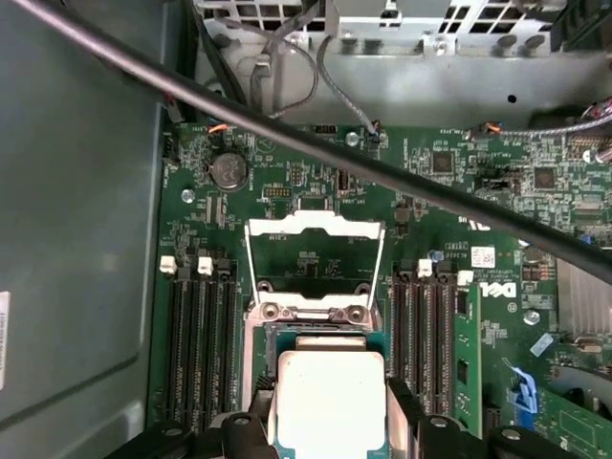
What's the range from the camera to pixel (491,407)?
195 mm
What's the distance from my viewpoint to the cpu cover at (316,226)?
164 mm
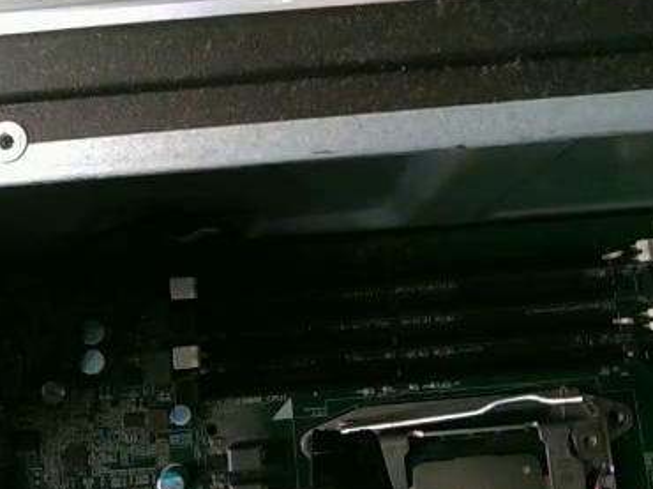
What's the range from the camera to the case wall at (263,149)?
82 mm
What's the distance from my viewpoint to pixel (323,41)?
81 mm
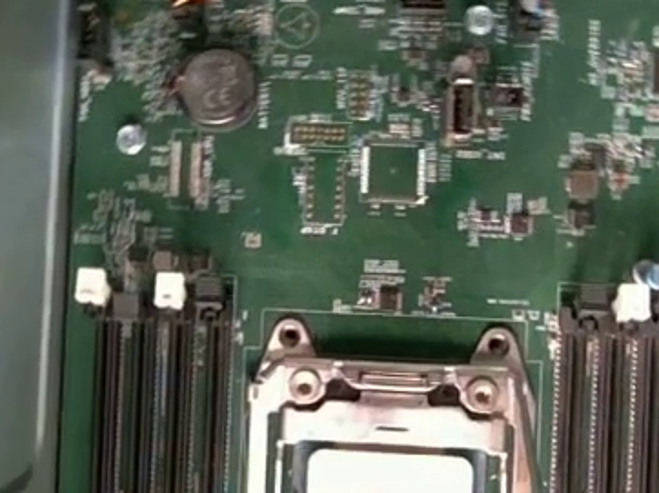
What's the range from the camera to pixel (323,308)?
196 mm
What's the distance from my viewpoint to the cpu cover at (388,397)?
190 mm
